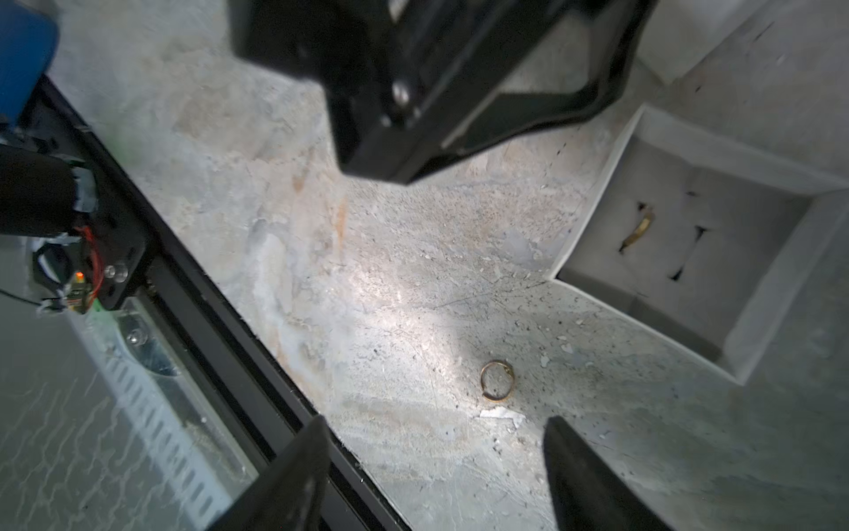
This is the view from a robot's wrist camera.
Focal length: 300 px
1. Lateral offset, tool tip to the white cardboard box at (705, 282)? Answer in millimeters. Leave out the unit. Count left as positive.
-127
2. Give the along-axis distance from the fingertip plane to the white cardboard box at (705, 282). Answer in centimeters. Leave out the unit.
5.9
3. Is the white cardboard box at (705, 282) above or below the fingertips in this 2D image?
above
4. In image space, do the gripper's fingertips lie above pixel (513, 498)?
yes
